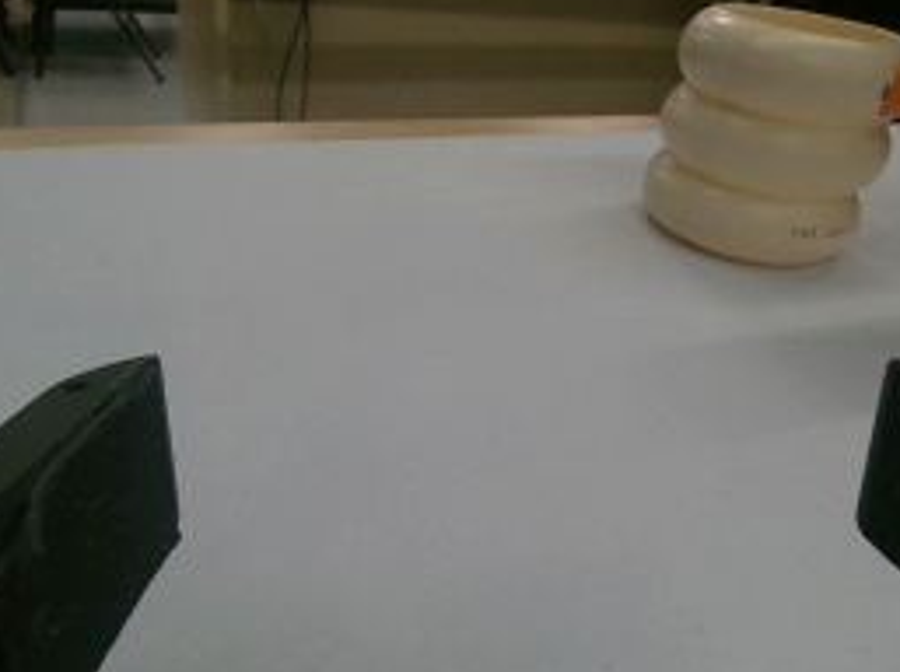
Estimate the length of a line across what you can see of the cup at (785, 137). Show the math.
Physical size: about 9.8 cm
Edges: (662, 106), (883, 163)
Size in the image = sqrt((883 - 662)^2 + (163 - 106)^2) = 228 px
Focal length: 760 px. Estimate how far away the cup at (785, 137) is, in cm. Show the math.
Depth = focal length * physical size / size in the image = 760 * 9.8 / 228 = 32.7 cm
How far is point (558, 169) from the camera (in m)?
0.44
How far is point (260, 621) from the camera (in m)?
0.17
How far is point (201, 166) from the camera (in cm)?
38.3
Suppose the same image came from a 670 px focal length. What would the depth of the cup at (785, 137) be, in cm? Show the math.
Depth = focal length * physical size / size in the image = 670 * 9.8 / 228 = 28.8 cm
